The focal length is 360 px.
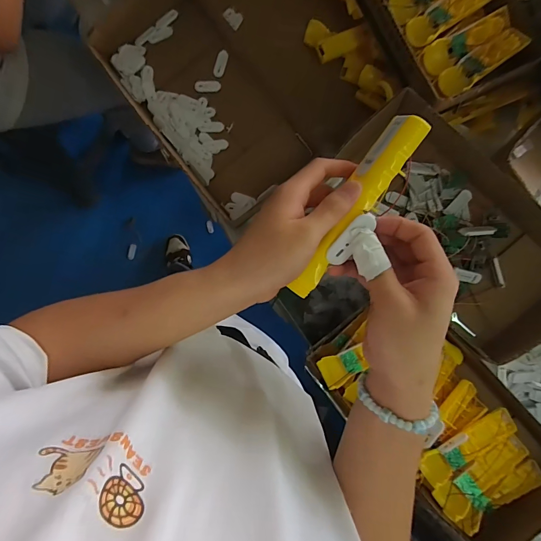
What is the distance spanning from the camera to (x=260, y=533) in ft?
0.669

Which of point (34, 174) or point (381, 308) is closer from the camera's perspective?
point (381, 308)

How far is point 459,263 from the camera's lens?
0.623 meters

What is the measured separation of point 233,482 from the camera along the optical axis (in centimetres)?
22.8

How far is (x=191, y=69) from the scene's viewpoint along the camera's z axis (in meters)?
0.707

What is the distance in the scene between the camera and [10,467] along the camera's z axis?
16.6cm

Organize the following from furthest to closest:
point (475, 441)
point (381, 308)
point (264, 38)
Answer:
point (264, 38), point (475, 441), point (381, 308)

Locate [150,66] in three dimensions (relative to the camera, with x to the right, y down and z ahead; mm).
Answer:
(-233, -396, 696)

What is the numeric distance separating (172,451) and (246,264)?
132 mm

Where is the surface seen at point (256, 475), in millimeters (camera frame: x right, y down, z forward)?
(-9, 137, 240)

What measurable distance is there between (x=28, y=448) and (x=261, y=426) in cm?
16.0

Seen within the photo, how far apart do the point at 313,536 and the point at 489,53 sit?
72.1 cm

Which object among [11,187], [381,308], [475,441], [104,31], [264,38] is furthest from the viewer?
[11,187]

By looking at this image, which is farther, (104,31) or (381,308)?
(104,31)

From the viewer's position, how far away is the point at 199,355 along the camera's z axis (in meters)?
0.343

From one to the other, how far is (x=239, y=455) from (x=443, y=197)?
555 millimetres

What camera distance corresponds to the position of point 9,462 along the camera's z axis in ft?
0.551

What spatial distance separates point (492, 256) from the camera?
0.613 m

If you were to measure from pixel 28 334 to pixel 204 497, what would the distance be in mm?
193

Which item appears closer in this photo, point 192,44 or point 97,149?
point 192,44

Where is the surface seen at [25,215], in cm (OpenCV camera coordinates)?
(-91.2, -20.3, 133.1)

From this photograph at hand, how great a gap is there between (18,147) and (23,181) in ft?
0.383

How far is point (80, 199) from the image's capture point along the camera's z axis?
1.370m
